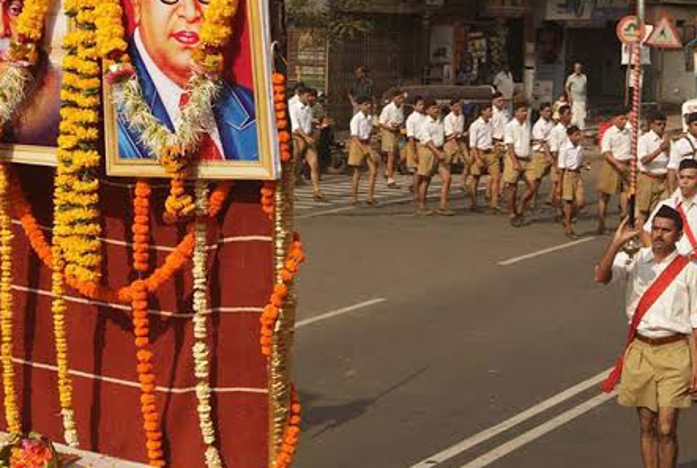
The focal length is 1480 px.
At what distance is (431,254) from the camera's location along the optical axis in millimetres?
18426

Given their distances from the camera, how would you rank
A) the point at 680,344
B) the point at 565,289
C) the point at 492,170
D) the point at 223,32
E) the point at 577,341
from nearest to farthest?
the point at 223,32, the point at 680,344, the point at 577,341, the point at 565,289, the point at 492,170

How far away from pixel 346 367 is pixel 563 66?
34.2 m

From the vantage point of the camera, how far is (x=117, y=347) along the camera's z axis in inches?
281

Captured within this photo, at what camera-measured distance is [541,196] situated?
25556mm

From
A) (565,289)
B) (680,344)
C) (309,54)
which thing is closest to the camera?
(680,344)

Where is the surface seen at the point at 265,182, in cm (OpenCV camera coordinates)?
(-36, -23, 647)

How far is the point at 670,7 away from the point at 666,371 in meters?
40.3

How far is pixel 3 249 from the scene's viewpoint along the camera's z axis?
7.44 metres

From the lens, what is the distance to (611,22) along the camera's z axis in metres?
45.6

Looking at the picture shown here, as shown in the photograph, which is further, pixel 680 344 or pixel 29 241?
pixel 680 344

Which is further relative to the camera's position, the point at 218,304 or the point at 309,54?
the point at 309,54

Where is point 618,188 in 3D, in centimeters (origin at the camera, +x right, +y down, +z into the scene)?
(369, -62, 2007)

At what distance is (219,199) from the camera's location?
21.7 ft

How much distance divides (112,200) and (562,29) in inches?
1521

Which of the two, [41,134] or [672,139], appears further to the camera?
[672,139]

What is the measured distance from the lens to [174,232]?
22.4ft

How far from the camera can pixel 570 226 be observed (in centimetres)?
2047

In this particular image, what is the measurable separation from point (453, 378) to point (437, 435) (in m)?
1.66

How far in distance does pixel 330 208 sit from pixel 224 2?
1673cm

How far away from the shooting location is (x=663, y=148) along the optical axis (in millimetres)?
17473

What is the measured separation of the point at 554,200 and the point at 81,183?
51.2ft

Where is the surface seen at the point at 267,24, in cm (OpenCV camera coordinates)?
(-35, -90, 631)
